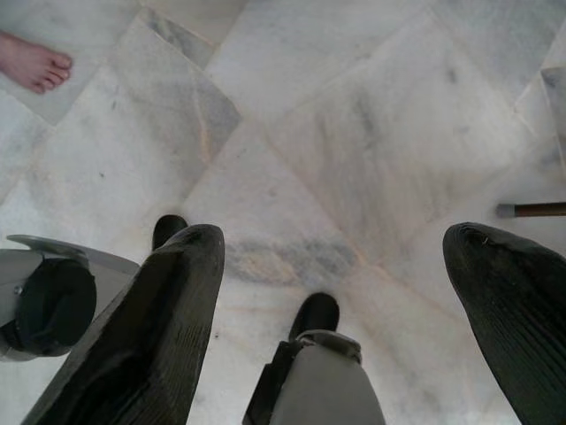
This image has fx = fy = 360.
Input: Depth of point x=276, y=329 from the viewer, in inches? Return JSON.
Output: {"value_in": 26.0}
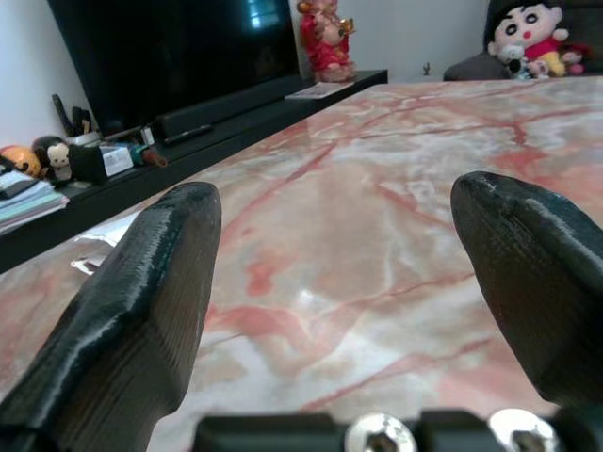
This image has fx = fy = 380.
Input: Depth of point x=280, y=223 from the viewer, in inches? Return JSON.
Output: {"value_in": 14.0}
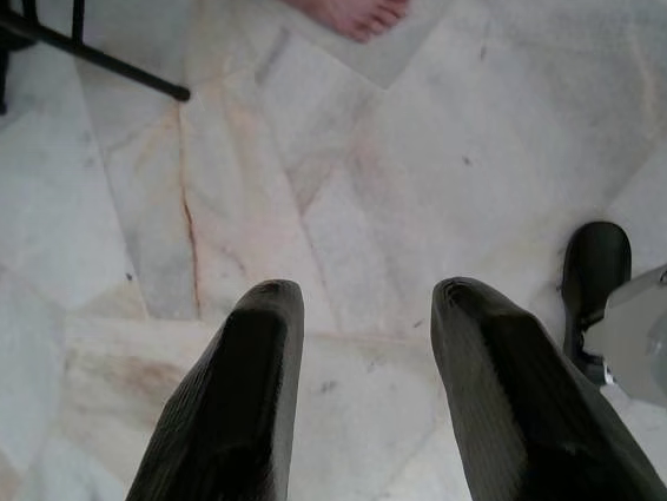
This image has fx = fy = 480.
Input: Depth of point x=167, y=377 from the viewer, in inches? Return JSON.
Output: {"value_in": 30.2}
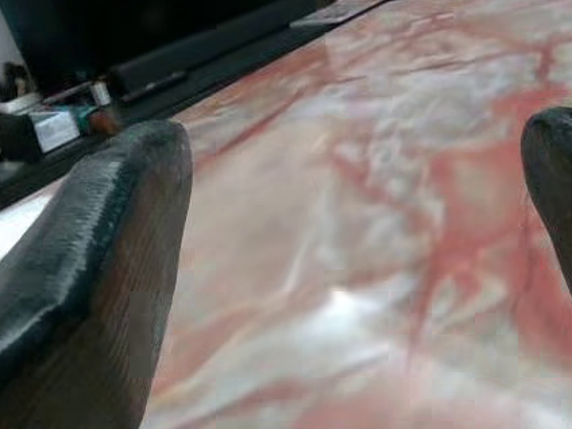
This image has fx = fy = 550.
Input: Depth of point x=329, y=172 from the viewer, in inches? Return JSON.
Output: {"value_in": 15.0}
